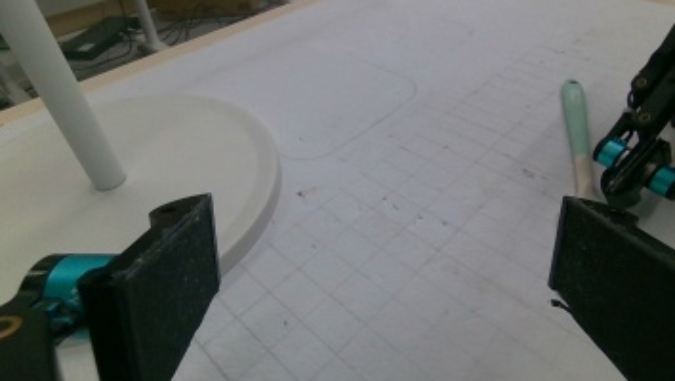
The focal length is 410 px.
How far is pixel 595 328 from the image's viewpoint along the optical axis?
0.080 metres

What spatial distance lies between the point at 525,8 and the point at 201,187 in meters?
0.426

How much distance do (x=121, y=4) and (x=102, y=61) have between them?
0.420m

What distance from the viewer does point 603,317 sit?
7.8 centimetres

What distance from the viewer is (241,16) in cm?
222.2

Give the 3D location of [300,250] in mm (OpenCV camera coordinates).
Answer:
(-20, 32, 223)

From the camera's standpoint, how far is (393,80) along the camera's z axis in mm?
356

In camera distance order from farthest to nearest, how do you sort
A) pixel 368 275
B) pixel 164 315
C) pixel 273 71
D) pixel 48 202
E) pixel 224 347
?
1. pixel 273 71
2. pixel 48 202
3. pixel 368 275
4. pixel 224 347
5. pixel 164 315

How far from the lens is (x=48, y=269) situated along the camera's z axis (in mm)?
72

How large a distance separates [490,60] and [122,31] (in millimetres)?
2196

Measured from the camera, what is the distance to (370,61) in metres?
0.387

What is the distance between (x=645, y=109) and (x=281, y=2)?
2.327m

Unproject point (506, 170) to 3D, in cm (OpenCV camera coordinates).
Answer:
(10.9, -1.3, 26.4)

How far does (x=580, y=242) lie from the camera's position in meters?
0.085

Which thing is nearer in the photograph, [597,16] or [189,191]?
[189,191]

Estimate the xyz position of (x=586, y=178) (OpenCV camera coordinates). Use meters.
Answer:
(0.156, -0.008, 0.255)

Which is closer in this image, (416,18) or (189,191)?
(189,191)

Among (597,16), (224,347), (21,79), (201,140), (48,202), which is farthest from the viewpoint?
(21,79)

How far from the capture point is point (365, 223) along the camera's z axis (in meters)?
0.235

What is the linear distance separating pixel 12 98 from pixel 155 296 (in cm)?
192.7

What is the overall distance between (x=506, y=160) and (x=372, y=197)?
0.095m

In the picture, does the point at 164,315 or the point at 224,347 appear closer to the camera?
the point at 164,315

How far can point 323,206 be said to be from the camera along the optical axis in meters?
0.247
